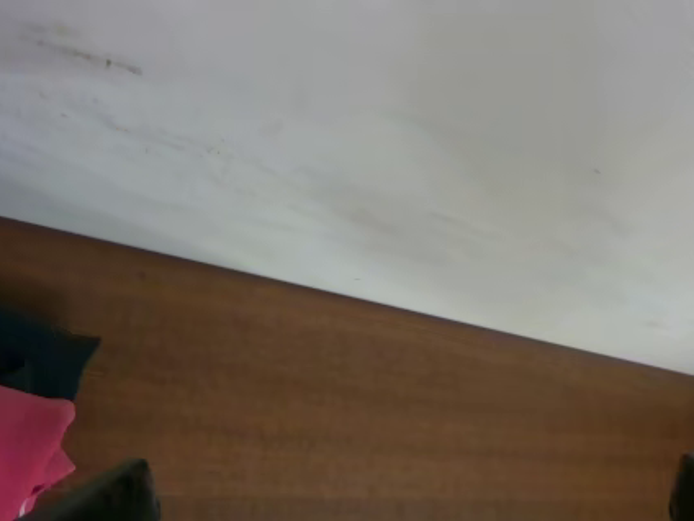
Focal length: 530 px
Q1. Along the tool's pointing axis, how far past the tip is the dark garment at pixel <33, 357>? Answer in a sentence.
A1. In the pointing direction, the distance still to close between the jaws and the dark garment at pixel <33, 357> is 0.155m.

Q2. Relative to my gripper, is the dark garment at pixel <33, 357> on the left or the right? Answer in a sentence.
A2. For alignment with the dark garment at pixel <33, 357>, the direction of travel is left.

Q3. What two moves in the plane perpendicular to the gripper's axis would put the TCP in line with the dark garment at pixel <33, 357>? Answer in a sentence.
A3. The in-plane displacement from the gripper axis to the dark garment at pixel <33, 357> amounts to 0.195m left and 0.073m down.

